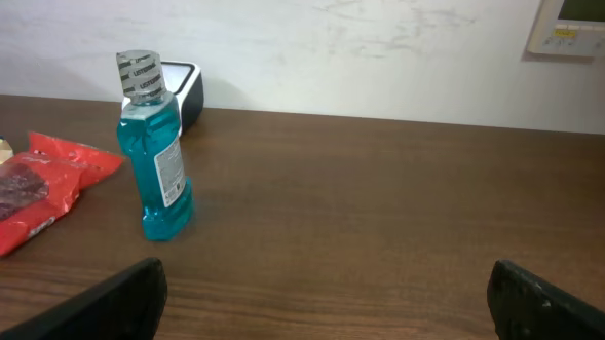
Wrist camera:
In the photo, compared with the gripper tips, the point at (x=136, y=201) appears higher.
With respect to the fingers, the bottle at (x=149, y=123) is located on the left.
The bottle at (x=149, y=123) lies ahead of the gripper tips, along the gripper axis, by 18cm.
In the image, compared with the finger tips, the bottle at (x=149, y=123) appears higher.
